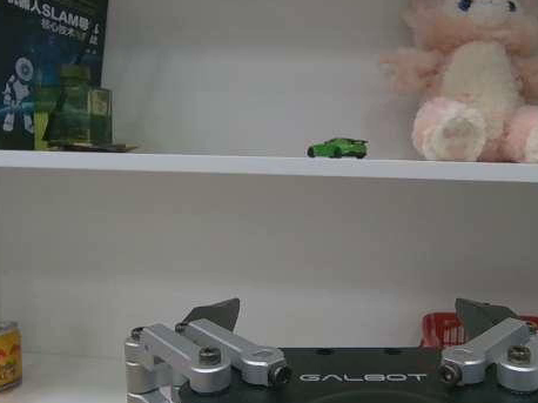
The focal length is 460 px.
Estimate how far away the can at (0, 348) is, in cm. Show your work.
Actual span ≈ 9.8 cm
Opposite edges: (0, 321), (0, 391)
Apparent span = 391 − 321 = 70 px
Distance = focal length × actual span / apparent span = 460 × 9.8 / 70 = 64.4 cm
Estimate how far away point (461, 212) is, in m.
0.702
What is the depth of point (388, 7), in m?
0.683
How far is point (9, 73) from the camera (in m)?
0.583
